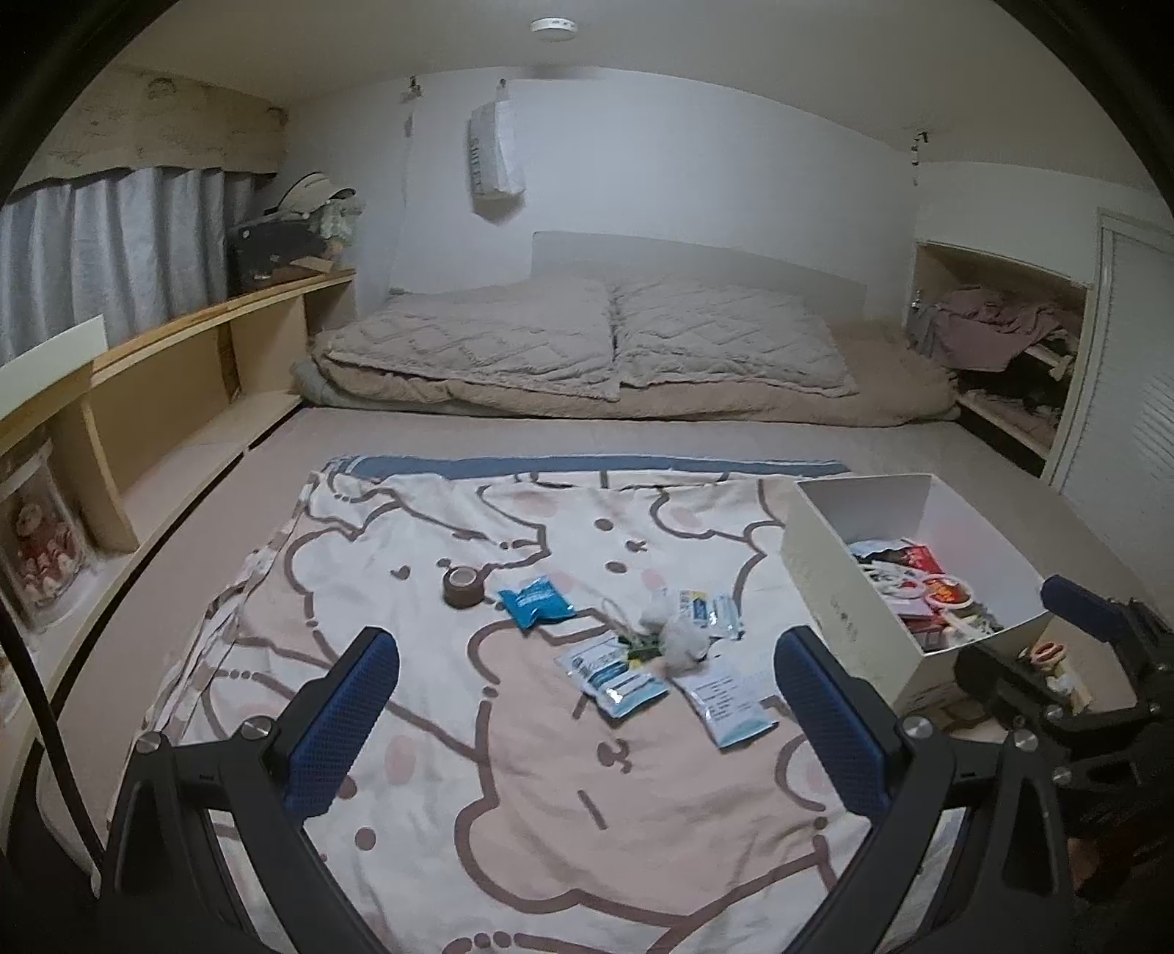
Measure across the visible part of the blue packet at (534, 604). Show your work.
Physical size ≈ 6.4 cm
Edges: (507, 613), (563, 596)
Size in pixels = √((563 - 507)² + (613 - 596)²) = 59 px
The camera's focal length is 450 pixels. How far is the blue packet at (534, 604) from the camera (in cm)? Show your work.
Distance from the camera = focal length × physical size / size in pixels = 450 × 6.4 / 59 = 48.8 cm
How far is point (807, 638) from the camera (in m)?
0.097
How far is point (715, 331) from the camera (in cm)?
103.9
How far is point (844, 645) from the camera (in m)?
0.399
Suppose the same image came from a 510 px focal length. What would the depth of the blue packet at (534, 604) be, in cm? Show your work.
Distance from the camera = focal length × physical size / size in pixels = 510 × 6.4 / 59 = 55.3 cm
